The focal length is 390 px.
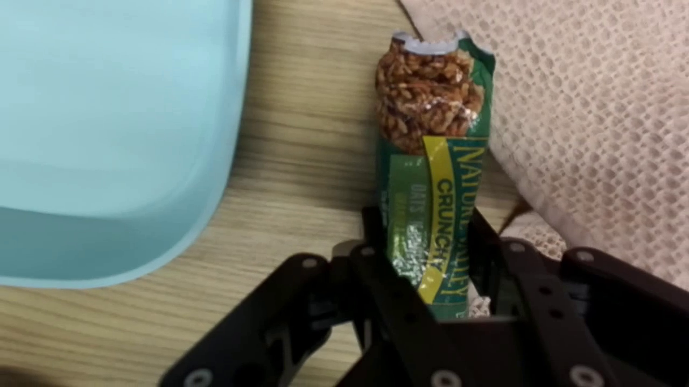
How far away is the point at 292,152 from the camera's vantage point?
0.17m

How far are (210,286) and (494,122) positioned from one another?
14.5 cm

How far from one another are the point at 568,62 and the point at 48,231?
8.70 inches

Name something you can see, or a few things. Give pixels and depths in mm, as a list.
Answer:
- light-blue plate (108, 107): 157 mm
- rumpled pale-pink cloth (586, 107): 155 mm

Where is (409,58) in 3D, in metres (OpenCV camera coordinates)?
(0.020, -0.043, 0.130)

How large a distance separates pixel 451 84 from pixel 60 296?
0.19 metres

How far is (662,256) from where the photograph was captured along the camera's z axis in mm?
129

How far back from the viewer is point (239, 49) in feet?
0.40

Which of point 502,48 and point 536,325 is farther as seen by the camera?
point 502,48

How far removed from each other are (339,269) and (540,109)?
104 millimetres

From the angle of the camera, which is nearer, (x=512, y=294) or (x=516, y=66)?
(x=512, y=294)

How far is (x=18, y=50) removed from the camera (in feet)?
0.49

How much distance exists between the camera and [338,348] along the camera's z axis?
0.20m

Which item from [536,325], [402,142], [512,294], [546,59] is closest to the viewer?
[536,325]

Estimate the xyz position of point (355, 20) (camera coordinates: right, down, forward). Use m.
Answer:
(0.003, -0.064, 0.150)

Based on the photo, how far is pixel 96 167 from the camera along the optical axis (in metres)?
0.16

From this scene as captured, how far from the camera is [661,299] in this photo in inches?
3.85

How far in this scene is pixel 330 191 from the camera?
0.558ft
